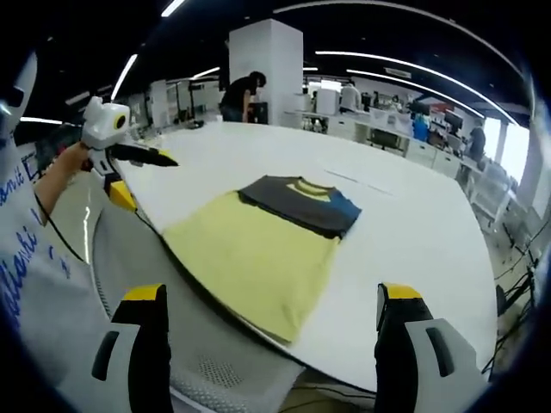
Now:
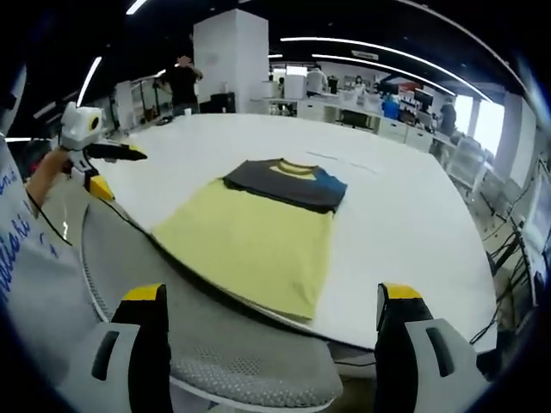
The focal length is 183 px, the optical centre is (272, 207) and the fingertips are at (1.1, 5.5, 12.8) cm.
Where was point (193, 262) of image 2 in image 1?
[195, 269]
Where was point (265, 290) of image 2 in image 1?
[255, 306]
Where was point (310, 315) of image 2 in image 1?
[291, 338]
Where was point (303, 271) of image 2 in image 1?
[295, 294]
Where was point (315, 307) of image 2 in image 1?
[299, 331]
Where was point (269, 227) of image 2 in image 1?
[272, 246]
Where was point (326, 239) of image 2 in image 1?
[327, 265]
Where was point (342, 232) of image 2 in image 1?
[345, 259]
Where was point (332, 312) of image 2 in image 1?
[315, 339]
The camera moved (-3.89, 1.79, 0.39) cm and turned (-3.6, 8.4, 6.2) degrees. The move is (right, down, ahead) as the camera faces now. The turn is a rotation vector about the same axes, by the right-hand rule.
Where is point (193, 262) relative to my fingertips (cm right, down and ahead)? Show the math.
Same point in image 1: (195, 269)
Lens distortion: small
Corrected for the turn = (195, 269) rotated by (3.6, -8.4, -6.2) degrees = (170, 270)
Shift in x = 170 - 193 = -23 px
Pixels from centre = 170 - 272 = -102 px
Depth = (focal length * move right - pixels from centre * move ahead) / shift = (183 * (-3.89) - (-102) * 0.39) / (-23) = (-711.87 - (-39.78)) / (-23) = -672.09 / (-23) = 29.2 cm
Right of the camera ~ -14.0 cm
Down from the camera ~ 9.9 cm
From the fingertips = (right, down, depth) - fingertips = (-14.0, 9.9, 29.2) - (1.1, 5.5, 12.8) = (-15.1, 4.4, 16.4) cm
Would closing now pinch that exact spot? no
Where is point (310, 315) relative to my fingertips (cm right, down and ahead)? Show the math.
Same point in image 1: (291, 338)
Lens distortion: significant, but it mostly cancels in the depth
Corrected for the turn = (291, 338) rotated by (3.6, -8.4, -6.2) degrees = (277, 319)
Shift in x = 277 - 310 = -33 px
Pixels from centre = 277 - 272 = 5 px
Depth = (focal length * move right - pixels from centre * move ahead) / shift = (183 * (-3.89) - 5 * 0.39) / (-33) = (-711.87 - 1.95) / (-33) = -713.82 / (-33) = 21.6 cm
Right of the camera ~ 5.3 cm
Down from the camera ~ 14.9 cm
From the fingertips = (right, down, depth) - fingertips = (5.3, 14.9, 21.6) - (1.1, 5.5, 12.8) = (4.2, 9.4, 8.8) cm
Would closing now pinch that exact spot? no
